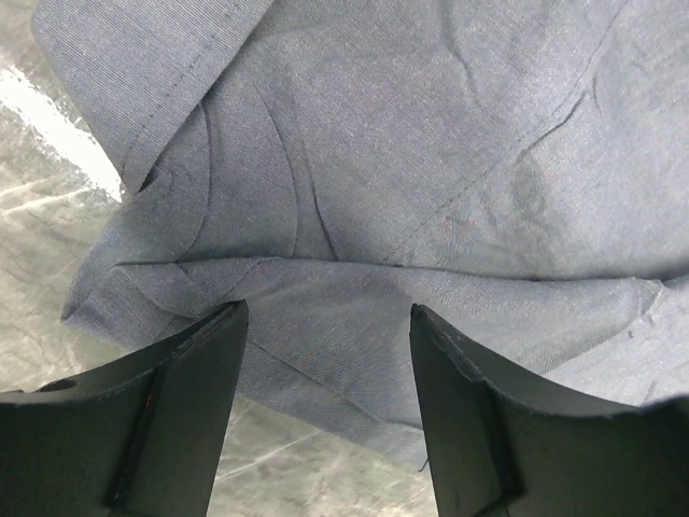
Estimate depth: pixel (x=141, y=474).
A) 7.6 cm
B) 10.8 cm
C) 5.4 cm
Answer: A
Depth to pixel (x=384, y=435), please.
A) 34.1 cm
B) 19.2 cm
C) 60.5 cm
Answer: B
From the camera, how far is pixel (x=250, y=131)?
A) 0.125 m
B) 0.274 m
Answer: A
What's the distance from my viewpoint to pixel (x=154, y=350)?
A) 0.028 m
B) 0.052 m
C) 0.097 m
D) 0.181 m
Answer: C
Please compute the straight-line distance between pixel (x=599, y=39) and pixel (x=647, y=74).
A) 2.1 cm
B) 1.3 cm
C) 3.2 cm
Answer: C
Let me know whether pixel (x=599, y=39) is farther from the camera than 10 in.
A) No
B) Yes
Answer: A
